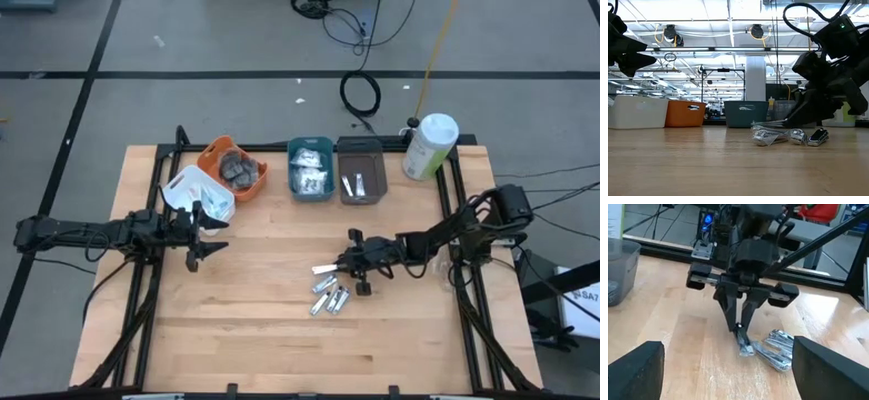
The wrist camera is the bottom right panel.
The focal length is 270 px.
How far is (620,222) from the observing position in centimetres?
60.6

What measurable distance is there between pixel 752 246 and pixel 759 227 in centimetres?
4.7

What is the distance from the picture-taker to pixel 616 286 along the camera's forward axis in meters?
0.424

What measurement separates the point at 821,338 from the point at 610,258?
41.8cm

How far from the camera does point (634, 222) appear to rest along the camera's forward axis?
3485 mm

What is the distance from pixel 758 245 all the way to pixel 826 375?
34.6cm

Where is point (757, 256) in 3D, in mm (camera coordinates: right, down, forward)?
(26, -67, 413)

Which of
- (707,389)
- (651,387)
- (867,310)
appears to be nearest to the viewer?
(651,387)

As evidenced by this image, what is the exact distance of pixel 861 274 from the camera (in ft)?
2.451

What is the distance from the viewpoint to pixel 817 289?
75.3 cm

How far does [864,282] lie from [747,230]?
0.415 m

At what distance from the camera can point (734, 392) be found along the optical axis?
0.329 m

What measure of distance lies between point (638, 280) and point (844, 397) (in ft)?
1.777

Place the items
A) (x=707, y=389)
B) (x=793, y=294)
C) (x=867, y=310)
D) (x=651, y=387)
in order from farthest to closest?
(x=867, y=310) → (x=793, y=294) → (x=707, y=389) → (x=651, y=387)

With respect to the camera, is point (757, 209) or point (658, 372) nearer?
point (658, 372)

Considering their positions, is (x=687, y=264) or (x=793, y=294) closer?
(x=793, y=294)

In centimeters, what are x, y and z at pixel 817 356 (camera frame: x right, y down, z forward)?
(2.4, 1.7, 9.0)

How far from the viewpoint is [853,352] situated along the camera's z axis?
0.483m

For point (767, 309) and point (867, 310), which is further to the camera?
point (867, 310)

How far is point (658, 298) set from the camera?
505mm

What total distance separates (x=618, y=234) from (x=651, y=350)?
2.005 feet

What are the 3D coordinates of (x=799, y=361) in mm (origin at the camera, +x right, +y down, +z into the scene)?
(21, 21, 103)

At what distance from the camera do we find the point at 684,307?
0.492 metres
